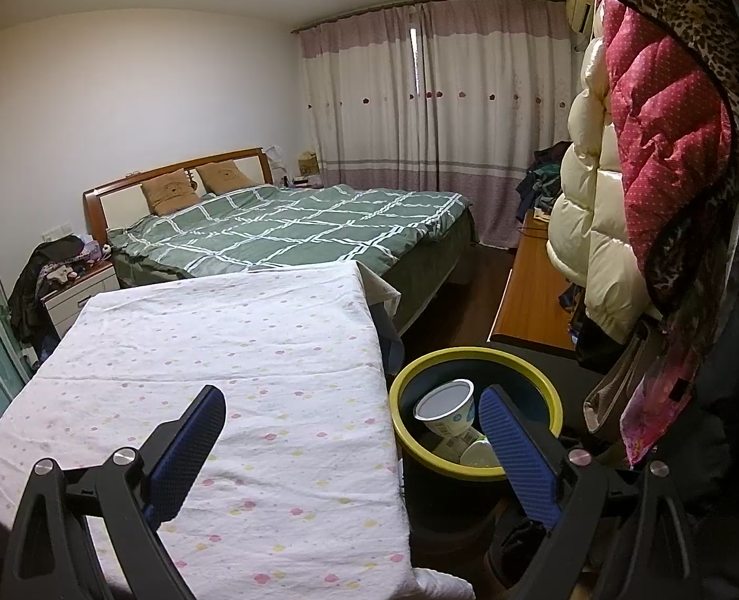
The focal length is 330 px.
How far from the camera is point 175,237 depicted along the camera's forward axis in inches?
68.17

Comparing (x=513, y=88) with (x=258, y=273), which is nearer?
(x=258, y=273)

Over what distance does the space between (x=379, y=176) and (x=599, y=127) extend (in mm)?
3075

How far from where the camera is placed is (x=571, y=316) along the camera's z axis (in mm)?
701

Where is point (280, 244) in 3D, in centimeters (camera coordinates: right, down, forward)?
(-40.1, -25.1, 141.3)

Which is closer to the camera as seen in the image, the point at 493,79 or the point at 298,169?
the point at 493,79

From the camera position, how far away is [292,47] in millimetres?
2921

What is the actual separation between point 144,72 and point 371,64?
219.4 centimetres

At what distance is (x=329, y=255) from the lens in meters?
1.179

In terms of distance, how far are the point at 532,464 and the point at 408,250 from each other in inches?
50.45

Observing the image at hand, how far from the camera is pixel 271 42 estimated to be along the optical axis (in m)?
2.674

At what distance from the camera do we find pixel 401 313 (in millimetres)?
1358

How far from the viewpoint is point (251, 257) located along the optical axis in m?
1.298

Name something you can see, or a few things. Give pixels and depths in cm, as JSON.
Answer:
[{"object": "wooden side cabinet", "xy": [529, 293], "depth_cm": 90.5}, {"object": "white paper cup", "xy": [447, 407], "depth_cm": 42.8}]

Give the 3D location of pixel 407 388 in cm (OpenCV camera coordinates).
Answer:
(5.3, 12.3, 43.9)

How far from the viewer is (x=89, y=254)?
1589mm

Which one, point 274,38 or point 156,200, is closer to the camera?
point 156,200

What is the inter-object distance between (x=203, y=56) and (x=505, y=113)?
2847 mm
